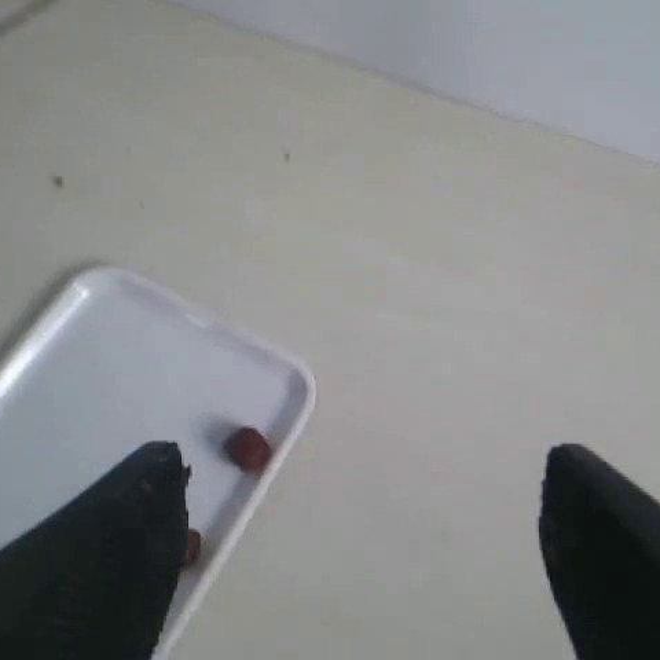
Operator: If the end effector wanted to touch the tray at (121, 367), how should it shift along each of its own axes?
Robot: Left by 6.2 inches, then down by 5.1 inches, then forward by 12.4 inches
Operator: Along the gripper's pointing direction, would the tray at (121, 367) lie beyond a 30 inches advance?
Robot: No
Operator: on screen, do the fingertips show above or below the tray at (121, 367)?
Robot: Below
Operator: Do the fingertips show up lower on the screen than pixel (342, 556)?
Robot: No
